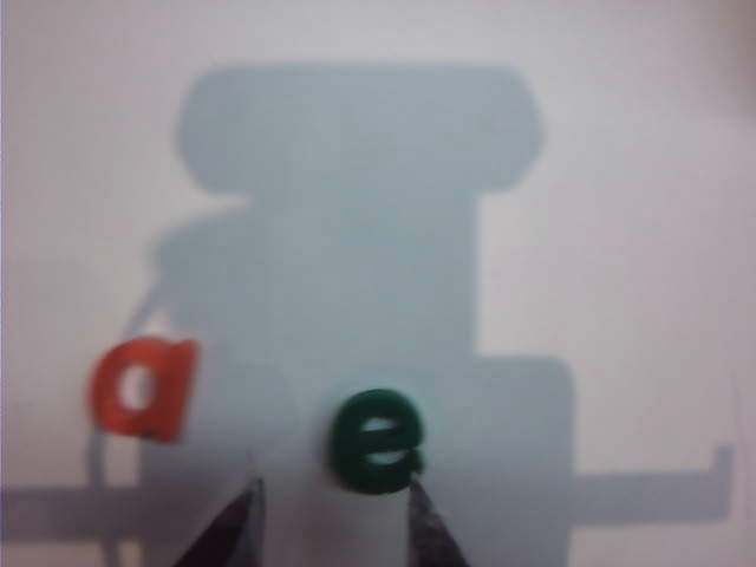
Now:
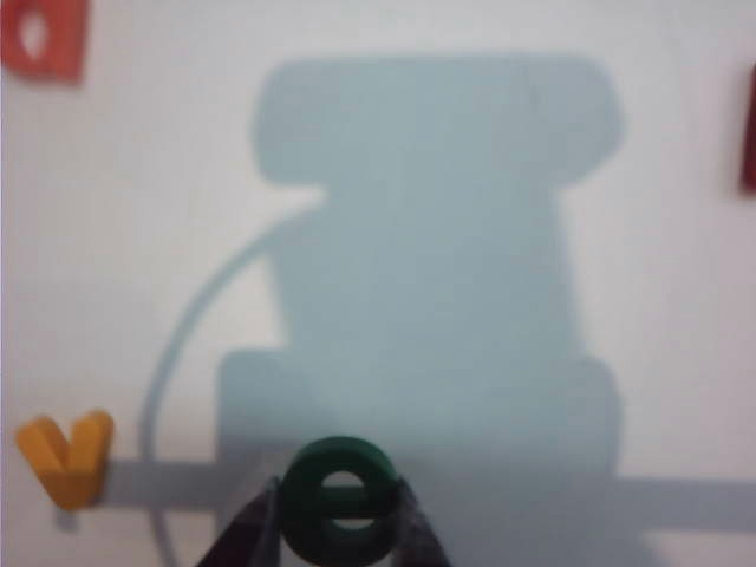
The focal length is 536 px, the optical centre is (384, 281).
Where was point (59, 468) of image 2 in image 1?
out of view
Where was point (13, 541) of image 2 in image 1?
out of view
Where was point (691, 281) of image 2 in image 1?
out of view
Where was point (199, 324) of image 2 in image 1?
out of view
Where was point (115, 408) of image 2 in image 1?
out of view
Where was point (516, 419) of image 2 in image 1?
out of view
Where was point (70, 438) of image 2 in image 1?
out of view
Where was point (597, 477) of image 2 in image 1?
out of view
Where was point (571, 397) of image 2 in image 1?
out of view
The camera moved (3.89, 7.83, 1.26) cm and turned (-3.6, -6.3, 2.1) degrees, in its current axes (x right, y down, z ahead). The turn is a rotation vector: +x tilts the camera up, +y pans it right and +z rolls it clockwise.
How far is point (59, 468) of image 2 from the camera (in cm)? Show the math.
In image 1: out of view, so can't triangulate
Depth ≈ 13.2 cm
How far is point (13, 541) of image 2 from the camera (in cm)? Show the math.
In image 1: out of view, so can't triangulate
Depth ≈ 14.0 cm
